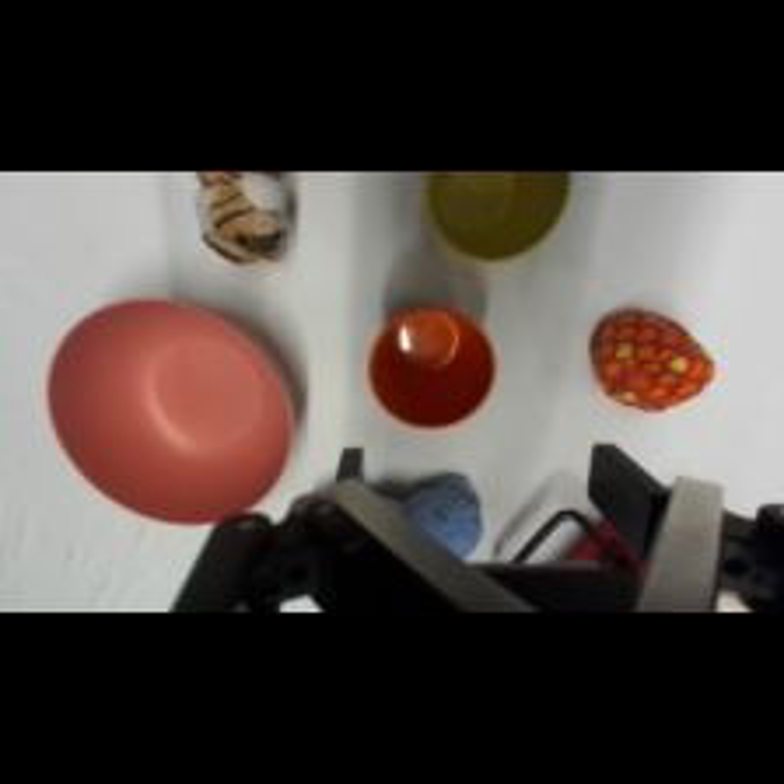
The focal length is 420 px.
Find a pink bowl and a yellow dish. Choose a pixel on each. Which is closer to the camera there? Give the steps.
Pink bowl: pixel (166, 411), depth ≈ 35.3 cm
Yellow dish: pixel (484, 215), depth ≈ 29.6 cm
Comparison: 29.6 < 35.3
Closer to the camera: yellow dish
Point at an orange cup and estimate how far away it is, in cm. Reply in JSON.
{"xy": [435, 369], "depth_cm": 33.2}
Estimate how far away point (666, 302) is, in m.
0.313
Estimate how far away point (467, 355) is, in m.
0.310
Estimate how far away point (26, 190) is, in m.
0.305
